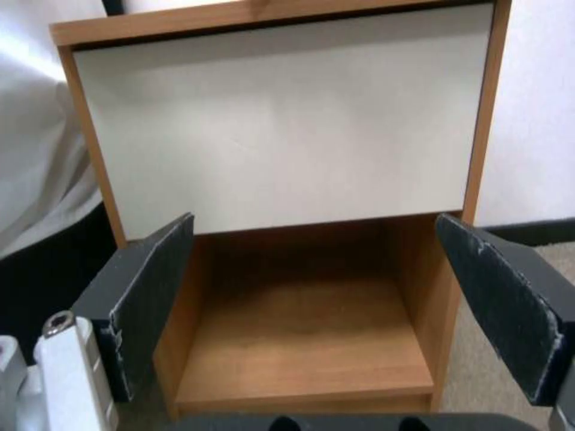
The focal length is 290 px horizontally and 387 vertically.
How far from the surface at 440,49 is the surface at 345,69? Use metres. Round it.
around 0.08 metres
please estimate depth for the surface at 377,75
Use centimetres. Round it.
around 25 centimetres
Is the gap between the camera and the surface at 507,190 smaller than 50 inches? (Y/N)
Y
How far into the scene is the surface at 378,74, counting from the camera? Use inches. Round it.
around 10 inches
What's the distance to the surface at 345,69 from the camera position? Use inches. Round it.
around 10 inches
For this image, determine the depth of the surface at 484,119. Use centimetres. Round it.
around 26 centimetres
